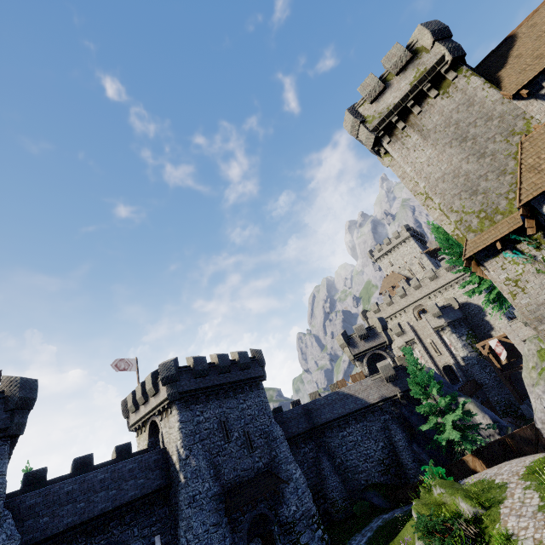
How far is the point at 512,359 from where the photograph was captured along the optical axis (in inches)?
1548

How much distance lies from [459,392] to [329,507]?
1921cm

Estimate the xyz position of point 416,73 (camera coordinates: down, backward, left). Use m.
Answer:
(-13.18, -18.06, -9.57)

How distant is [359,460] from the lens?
28922 millimetres

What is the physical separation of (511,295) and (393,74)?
53.9ft

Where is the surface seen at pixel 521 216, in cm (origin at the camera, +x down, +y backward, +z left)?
(-255, -1245, -1138)

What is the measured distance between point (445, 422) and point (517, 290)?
15.6 m

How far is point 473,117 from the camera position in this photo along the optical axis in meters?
16.0

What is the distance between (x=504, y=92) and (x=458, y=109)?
2.17 metres

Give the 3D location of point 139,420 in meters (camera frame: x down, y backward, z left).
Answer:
(14.33, -26.42, 12.92)

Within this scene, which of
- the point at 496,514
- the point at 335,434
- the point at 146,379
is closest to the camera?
the point at 496,514

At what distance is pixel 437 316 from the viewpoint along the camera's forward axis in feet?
142

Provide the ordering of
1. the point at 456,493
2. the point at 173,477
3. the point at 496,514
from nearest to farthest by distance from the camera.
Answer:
the point at 496,514 → the point at 456,493 → the point at 173,477

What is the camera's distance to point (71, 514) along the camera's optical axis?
17438mm

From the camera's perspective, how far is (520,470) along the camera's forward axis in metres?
15.9

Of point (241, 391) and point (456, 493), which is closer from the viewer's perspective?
point (456, 493)

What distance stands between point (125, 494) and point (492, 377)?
4641 centimetres

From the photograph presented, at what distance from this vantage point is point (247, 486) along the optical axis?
21.9m

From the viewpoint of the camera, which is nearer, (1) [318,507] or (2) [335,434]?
(1) [318,507]

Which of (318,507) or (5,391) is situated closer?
(5,391)

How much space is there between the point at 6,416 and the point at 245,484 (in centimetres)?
1709

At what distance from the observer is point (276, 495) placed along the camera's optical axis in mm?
23406

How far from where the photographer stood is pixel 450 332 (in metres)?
42.6
